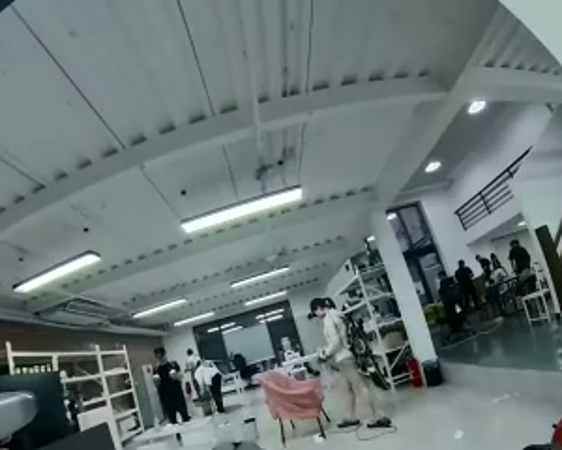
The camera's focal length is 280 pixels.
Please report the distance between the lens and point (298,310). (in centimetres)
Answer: About 526.4 cm from the camera.
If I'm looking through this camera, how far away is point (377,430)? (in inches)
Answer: Its depth is about 95.1 in.
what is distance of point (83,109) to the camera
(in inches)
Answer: Point (83,109) sits about 63.6 in away.
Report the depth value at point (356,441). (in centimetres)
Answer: Somewhere near 227.3 cm.
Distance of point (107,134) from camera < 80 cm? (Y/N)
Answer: N.
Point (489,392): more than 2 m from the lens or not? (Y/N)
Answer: Y.
